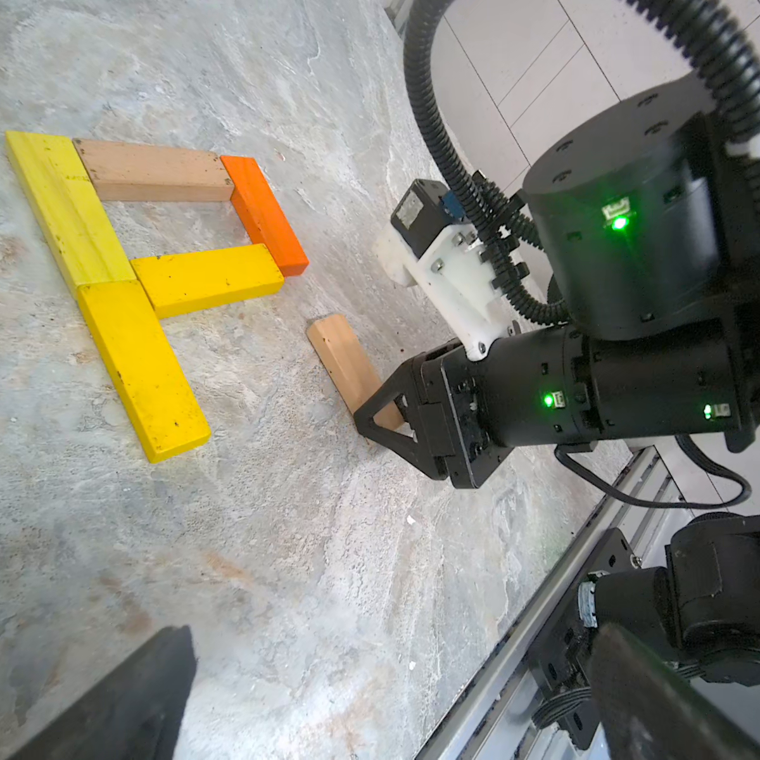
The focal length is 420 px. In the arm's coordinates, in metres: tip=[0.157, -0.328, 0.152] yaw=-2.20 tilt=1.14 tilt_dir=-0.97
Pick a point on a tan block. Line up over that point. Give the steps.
Tan block: pixel (344, 358)
Where the gripper would land: (204, 662)
Gap right in the picture ≈ 0.051 m
Gap up in the picture ≈ 0.172 m
Picture right, in the arm's axes = (cos(yaw), sin(yaw)) = (cos(-2.20), sin(-2.20)) = (-0.589, -0.808)
Picture up, in the arm's axes = (-sin(yaw), cos(yaw)) = (0.808, -0.589)
Move = gap right × picture right + gap up × picture up = 0.051 × (-0.589, -0.808) + 0.172 × (0.808, -0.589) = (0.109, -0.143) m
Target = tip + move = (0.157, -0.328) + (0.109, -0.143) = (0.266, -0.471) m
Distance to move = √(0.109² + (-0.143)²) = 0.180 m
Lined up already (within 0.02 m)? 0.180 ≥ 0.02, so no
